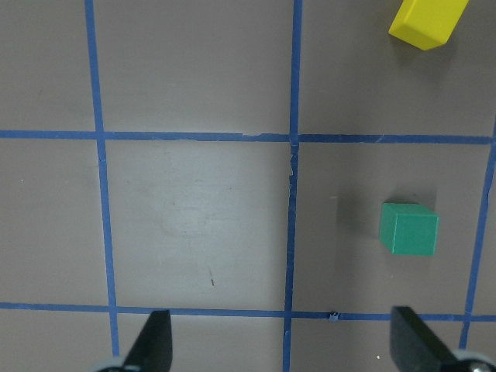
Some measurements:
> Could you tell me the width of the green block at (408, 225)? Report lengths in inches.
2.4 in.
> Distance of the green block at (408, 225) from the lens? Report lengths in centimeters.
40.5 cm.
